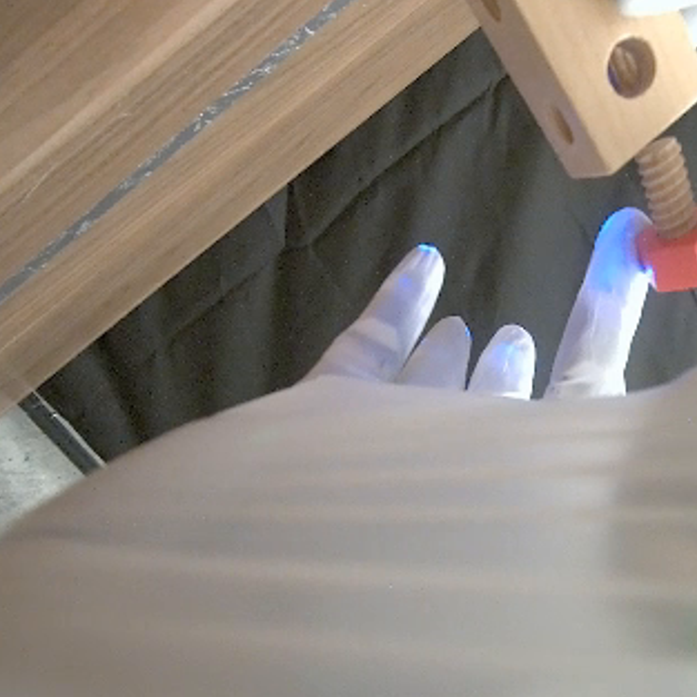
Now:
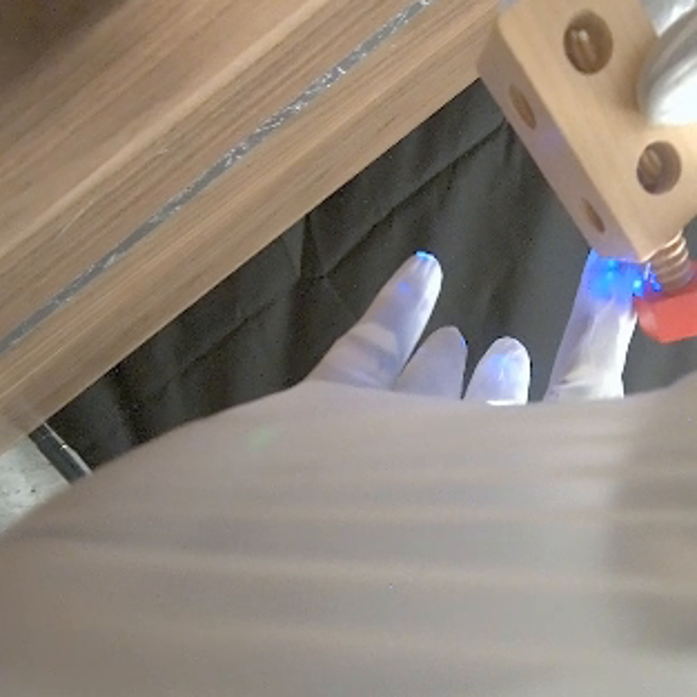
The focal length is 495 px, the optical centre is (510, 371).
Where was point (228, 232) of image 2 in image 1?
[206, 200]
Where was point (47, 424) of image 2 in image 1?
[37, 392]
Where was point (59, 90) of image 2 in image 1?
[3, 48]
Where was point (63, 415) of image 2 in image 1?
[52, 383]
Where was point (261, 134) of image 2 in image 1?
[230, 98]
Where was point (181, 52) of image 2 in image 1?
[131, 10]
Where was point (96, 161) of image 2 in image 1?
[54, 124]
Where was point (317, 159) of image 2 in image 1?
[294, 125]
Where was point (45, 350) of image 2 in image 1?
[25, 318]
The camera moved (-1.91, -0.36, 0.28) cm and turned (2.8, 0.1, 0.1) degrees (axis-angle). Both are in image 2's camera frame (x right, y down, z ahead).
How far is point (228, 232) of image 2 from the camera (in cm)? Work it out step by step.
In image 1: (206, 200)
Lens distortion: small, but non-square pixels can throw off triangulation
Estimated depth ~ 44.1 cm
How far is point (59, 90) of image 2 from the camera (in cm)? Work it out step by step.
In image 1: (3, 48)
Lens distortion: small, but non-square pixels can throw off triangulation
Estimated depth ~ 18.1 cm
